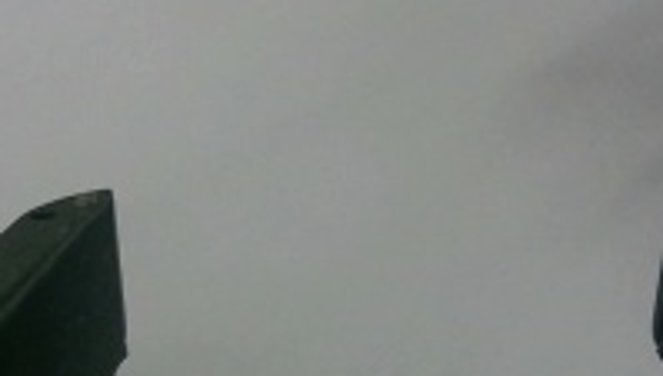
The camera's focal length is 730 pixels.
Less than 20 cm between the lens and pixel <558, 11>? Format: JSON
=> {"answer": false}
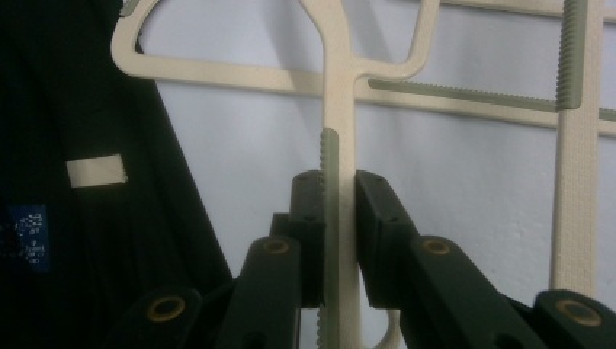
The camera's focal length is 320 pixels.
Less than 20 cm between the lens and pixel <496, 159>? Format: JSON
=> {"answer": true}
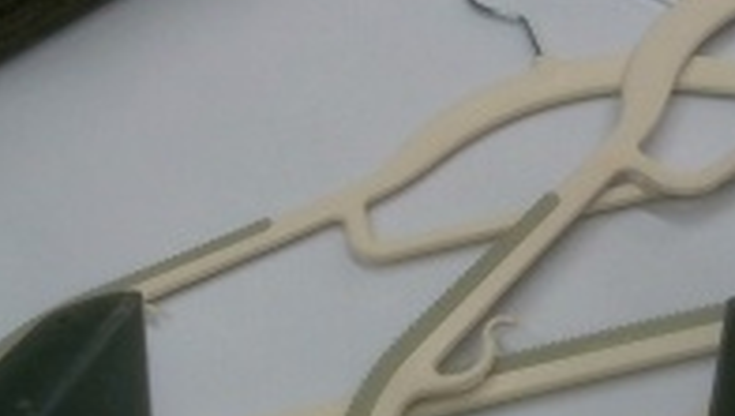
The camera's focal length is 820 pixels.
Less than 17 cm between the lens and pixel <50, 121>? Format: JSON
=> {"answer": false}
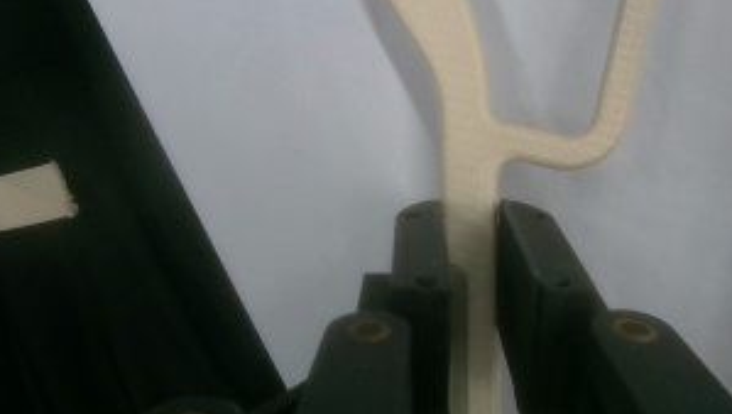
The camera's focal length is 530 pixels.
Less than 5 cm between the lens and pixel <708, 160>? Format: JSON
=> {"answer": false}
